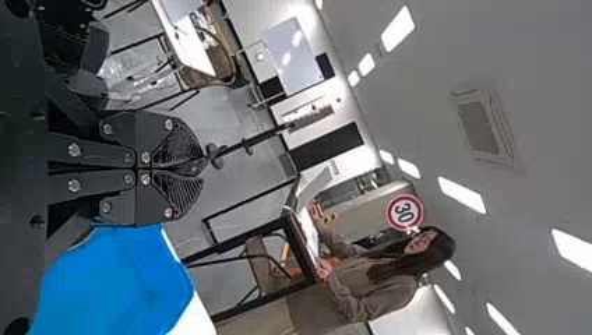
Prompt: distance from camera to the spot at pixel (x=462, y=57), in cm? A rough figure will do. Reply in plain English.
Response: In camera coordinates, the spot at pixel (x=462, y=57) has a depth of 288 cm.

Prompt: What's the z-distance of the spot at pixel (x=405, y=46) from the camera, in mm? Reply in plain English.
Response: The spot at pixel (x=405, y=46) lies at roughly 3852 mm from the camera.

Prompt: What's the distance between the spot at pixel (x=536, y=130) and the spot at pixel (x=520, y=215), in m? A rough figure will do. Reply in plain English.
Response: The spot at pixel (x=520, y=215) lies at a distance from the spot at pixel (x=536, y=130) of about 1.13 m.

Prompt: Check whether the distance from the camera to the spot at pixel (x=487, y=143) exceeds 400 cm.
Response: Nope.

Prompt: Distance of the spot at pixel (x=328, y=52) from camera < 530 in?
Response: Yep.

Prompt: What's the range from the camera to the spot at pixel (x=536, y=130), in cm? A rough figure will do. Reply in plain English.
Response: The distance from the camera to the spot at pixel (x=536, y=130) is 243 cm.

